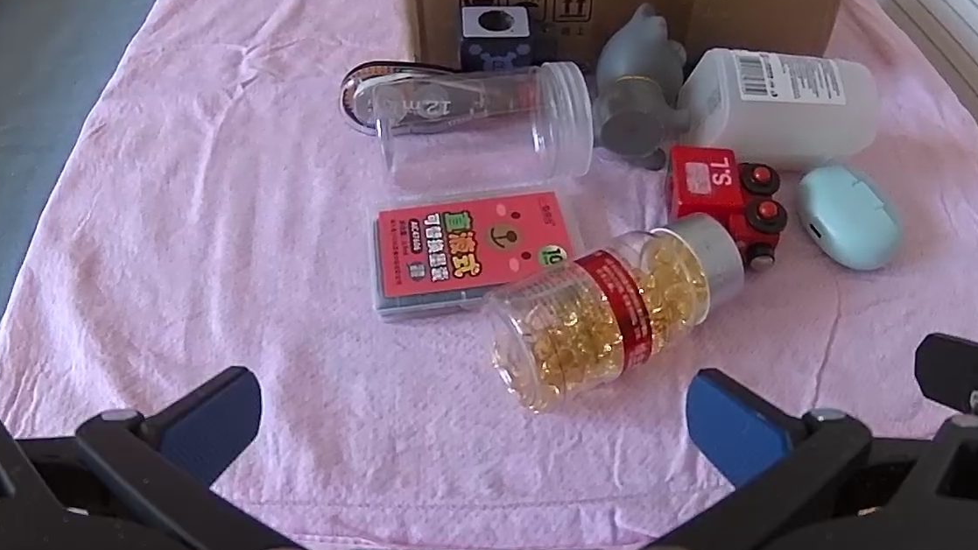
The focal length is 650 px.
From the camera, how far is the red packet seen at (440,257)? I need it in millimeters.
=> Around 259 mm.
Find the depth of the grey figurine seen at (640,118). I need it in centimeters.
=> Around 28.0 cm.
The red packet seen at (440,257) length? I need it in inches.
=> Around 3.2 in.
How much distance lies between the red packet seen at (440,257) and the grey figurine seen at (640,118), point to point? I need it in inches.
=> Around 4.2 in.
